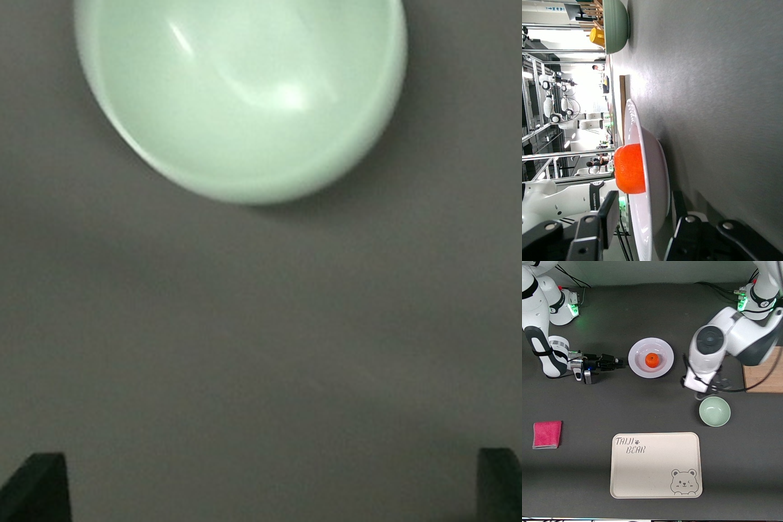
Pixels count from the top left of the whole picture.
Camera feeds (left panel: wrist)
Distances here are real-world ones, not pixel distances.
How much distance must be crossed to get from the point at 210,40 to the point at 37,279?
0.164 metres

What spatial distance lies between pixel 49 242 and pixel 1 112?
73 mm

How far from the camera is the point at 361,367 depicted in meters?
0.374

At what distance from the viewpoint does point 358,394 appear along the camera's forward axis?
0.379m

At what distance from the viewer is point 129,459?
0.417 meters

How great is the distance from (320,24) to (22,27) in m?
0.155

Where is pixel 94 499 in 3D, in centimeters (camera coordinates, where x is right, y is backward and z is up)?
(-9.7, -42.8, -14.1)

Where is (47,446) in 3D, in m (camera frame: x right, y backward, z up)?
(-0.124, -0.425, -0.109)

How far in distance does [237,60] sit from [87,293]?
0.153 meters

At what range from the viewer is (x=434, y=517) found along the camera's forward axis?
38.9cm

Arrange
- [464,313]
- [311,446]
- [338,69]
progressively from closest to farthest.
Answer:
1. [338,69]
2. [464,313]
3. [311,446]

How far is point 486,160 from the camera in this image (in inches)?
13.12

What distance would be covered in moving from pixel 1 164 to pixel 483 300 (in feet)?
0.868

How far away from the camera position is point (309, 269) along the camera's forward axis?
1.200 ft

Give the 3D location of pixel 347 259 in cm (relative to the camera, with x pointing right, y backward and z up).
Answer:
(4.5, -36.0, 0.1)

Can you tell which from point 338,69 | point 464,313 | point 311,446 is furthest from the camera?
point 311,446

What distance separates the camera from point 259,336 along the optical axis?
38.1 cm

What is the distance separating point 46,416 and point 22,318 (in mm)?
60

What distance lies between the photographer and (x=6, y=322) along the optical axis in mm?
409

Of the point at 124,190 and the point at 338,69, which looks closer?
the point at 338,69

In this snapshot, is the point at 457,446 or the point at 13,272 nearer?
the point at 457,446

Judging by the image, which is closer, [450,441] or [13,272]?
[450,441]

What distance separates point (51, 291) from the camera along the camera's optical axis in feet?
1.307
